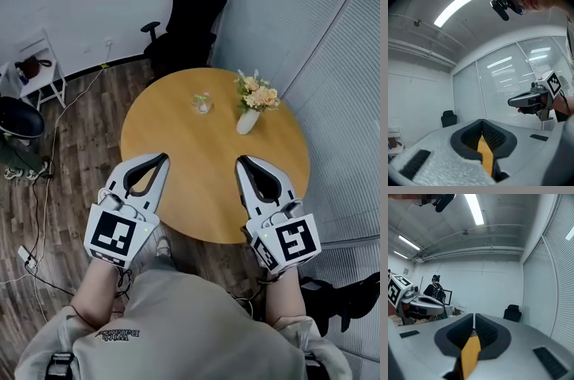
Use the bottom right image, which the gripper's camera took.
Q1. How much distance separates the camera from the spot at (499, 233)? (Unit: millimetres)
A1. Approximately 1820 mm.

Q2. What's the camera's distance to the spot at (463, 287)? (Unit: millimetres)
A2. Roughly 2411 mm from the viewpoint.

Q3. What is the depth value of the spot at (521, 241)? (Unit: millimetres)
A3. It's roughly 1701 mm from the lens.

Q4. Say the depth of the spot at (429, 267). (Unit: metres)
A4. About 3.165 m from the camera.

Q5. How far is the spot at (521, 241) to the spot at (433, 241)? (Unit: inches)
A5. Straight line: 170.7 in.

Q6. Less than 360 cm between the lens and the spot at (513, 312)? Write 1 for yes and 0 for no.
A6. 1

